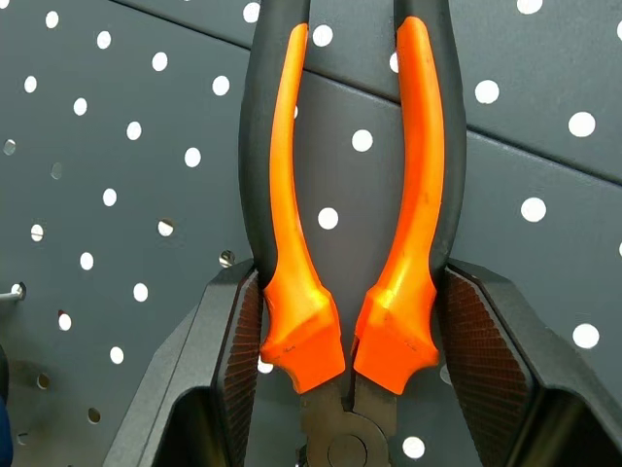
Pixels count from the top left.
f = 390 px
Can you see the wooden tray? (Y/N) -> N
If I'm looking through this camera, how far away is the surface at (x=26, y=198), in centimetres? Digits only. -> 14.5
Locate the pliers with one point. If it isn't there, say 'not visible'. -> (x=416, y=195)
